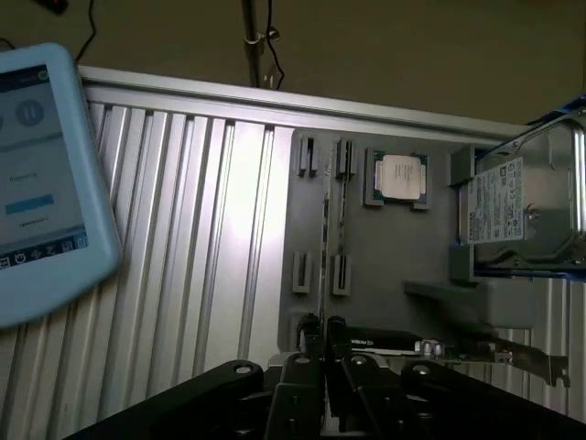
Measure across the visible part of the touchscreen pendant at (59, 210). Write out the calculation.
Physical size ≈ 22.2 cm
Opposite edges: (59, 45), (59, 306)
Size in pixels = 306 - 45 = 261 px
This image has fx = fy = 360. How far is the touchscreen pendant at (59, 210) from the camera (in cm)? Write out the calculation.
Distance from the camera = focal length · physical size / size in pixels = 360 · 22.2 / 261 = 30.6 cm
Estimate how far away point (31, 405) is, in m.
0.312
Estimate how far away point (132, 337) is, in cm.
32.6
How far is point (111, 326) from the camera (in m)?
0.326
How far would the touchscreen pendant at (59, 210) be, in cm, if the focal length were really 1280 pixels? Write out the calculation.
Distance from the camera = focal length · physical size / size in pixels = 1280 · 22.2 / 261 = 108.9 cm
